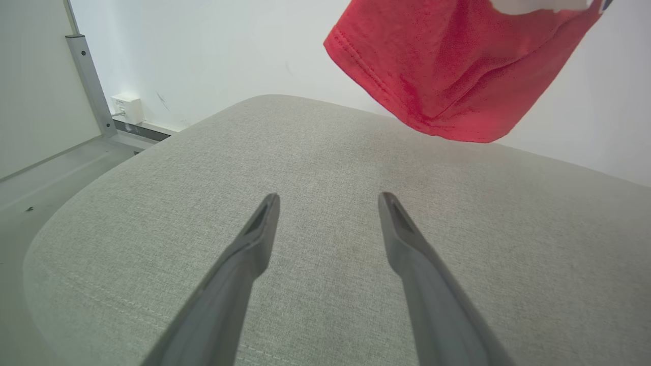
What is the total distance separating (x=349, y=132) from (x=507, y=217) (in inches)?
9.38

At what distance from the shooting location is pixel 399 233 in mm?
84

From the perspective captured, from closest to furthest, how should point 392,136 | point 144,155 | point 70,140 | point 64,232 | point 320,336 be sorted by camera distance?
point 320,336 → point 64,232 → point 144,155 → point 392,136 → point 70,140

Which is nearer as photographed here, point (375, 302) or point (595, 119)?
point (375, 302)

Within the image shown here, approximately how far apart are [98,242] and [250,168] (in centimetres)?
15.7

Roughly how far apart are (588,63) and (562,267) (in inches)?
22.46

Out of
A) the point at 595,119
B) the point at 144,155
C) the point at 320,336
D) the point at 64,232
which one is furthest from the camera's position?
the point at 595,119

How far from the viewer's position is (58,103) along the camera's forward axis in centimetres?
63.3

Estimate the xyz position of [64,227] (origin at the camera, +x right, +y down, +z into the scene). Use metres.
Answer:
(-0.251, 0.032, 0.221)

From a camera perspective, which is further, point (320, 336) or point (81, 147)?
point (81, 147)

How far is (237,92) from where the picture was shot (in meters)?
0.738

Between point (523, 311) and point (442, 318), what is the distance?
7.98 inches

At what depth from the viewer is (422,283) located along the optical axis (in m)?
0.069

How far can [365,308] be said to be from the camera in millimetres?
192

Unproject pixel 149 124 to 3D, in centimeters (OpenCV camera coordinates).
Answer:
(-65.0, -25.4, 87.7)

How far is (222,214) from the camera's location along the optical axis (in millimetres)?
237

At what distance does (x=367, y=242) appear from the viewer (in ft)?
0.752

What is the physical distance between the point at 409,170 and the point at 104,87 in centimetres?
111.2

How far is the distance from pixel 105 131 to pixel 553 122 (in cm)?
127.8

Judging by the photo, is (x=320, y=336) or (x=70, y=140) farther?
(x=70, y=140)

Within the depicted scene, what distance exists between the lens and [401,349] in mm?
177

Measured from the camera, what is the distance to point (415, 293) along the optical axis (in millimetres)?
72

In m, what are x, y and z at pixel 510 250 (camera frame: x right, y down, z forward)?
(0.181, 0.055, 0.236)
